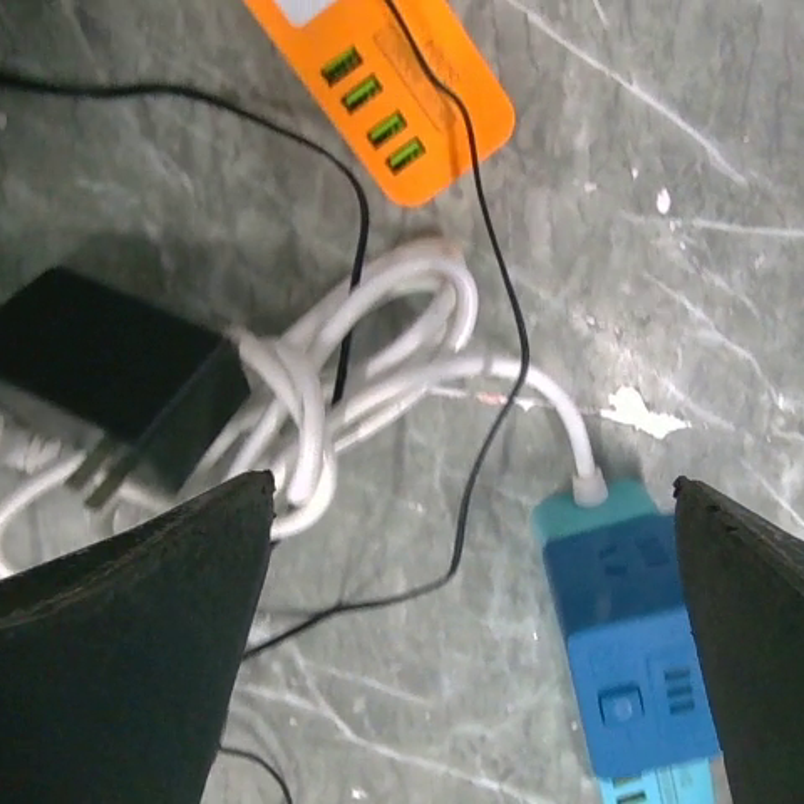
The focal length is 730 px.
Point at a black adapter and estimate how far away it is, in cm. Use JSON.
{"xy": [101, 369], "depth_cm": 21.2}
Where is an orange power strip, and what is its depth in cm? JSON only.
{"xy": [342, 42], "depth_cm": 21.2}
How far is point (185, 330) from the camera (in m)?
0.222
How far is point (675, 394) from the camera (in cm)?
29.4
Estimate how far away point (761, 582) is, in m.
0.100
